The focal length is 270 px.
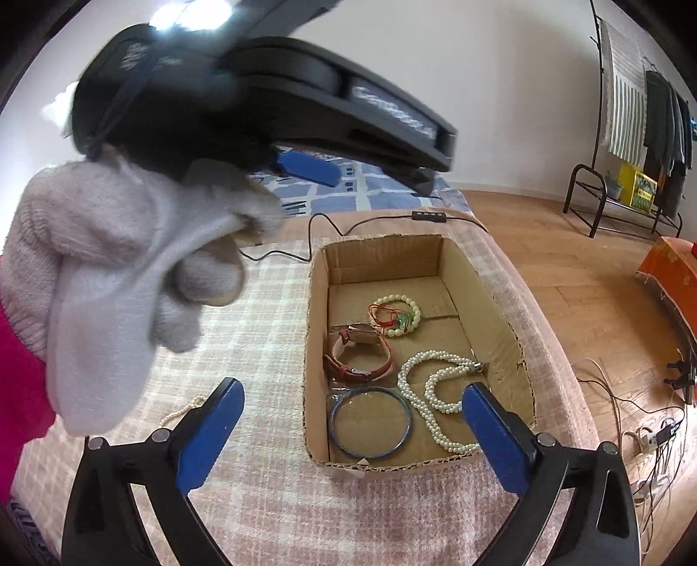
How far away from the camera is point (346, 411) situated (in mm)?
226

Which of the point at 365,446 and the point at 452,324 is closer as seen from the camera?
the point at 365,446

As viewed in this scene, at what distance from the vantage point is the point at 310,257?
16.68 inches

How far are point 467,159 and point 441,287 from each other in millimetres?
1483

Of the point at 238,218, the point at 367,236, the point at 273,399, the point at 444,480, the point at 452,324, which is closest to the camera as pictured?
the point at 238,218

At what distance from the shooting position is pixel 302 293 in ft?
1.194

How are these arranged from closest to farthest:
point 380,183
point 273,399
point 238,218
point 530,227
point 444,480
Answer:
point 238,218 → point 444,480 → point 273,399 → point 380,183 → point 530,227

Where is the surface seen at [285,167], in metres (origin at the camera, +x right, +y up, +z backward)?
(-0.044, 0.091, -0.161)

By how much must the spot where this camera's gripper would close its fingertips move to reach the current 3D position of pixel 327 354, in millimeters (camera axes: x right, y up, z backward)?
(-24, -15, -135)

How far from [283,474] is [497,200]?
1.721 m

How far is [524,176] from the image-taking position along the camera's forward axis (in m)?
1.386

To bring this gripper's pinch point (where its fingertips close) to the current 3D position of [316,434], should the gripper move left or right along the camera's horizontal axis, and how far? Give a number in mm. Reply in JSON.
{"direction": "left", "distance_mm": 26}

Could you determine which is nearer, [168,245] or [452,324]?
[168,245]

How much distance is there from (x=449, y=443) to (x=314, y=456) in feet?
0.360

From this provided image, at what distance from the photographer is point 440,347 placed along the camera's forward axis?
271 millimetres

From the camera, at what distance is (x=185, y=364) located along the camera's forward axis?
11.14 inches

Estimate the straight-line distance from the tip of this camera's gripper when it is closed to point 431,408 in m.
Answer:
0.124

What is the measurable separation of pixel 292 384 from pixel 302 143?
0.743 ft

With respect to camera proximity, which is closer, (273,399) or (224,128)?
(224,128)

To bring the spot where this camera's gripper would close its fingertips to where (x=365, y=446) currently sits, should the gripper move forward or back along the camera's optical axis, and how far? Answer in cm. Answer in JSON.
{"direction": "forward", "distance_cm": 7.1}

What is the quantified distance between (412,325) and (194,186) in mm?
257

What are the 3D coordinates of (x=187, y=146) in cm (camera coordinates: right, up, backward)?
(-5.0, 4.8, -6.1)

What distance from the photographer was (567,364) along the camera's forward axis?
0.814 ft

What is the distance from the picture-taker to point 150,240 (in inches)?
2.53

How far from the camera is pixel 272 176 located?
0.899 m

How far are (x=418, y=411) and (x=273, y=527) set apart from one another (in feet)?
0.533

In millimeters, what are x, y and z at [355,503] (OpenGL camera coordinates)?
(4, -160, -170)
